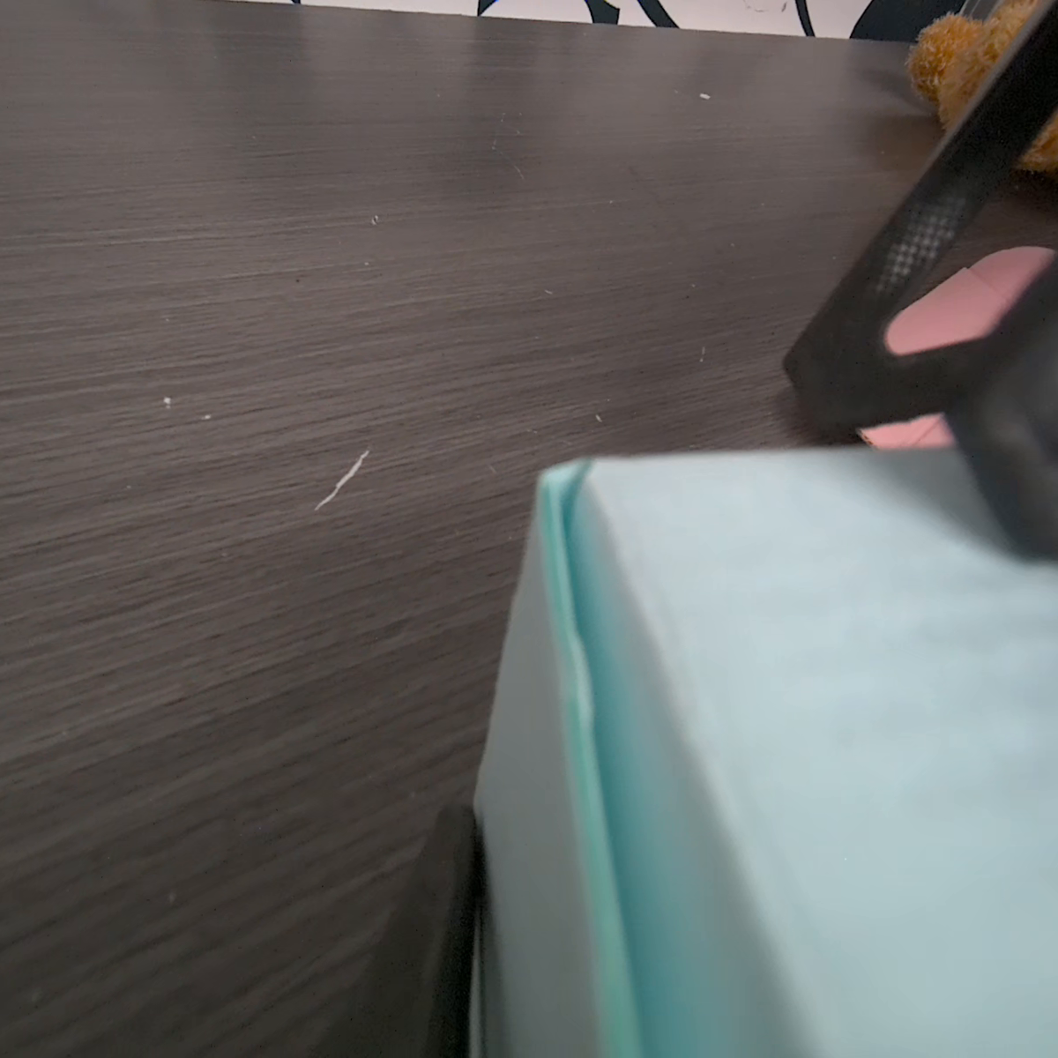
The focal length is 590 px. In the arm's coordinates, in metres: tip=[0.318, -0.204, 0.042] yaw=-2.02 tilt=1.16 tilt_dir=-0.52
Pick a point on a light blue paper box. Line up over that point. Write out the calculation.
Light blue paper box: at (899, 791)
Spot straight below the gripper: (493, 882)
Gap right in the image: about 0.022 m
Gap up in the image: about -0.007 m (measured parallel to the ground, though from here the point appears above the landing spot)
Image right, in the arm's axes = (cos(yaw), sin(yaw)) = (cos(-2.02), sin(-2.02)) = (-0.434, -0.901)
Image up, in the arm's axes = (-sin(yaw), cos(yaw)) = (0.901, -0.434)
Move = gap right * image right + gap up * image up = 0.022 * (-0.434, -0.901) + (-0.007) * (0.901, -0.434) = (-0.016, -0.017) m
New position = tip + move = (0.318, -0.204) + (-0.016, -0.017) = (0.302, -0.221) m
Distance to move = sqrt((-0.016)^2 + (-0.017)^2) = 0.023 m
Lined up before the move (within 0.02 m)? 0.023 >= 0.02, so no
